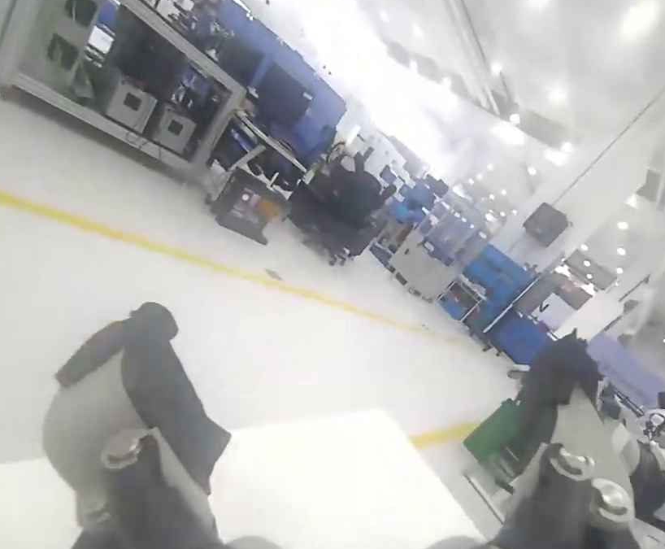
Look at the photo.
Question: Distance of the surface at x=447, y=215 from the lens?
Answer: 670.9 centimetres

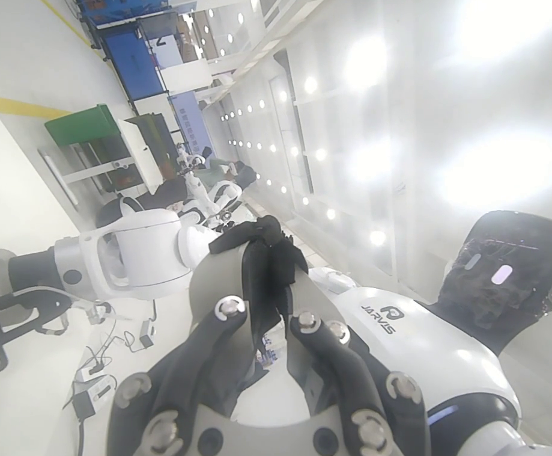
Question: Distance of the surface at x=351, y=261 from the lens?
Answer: 960.9 centimetres

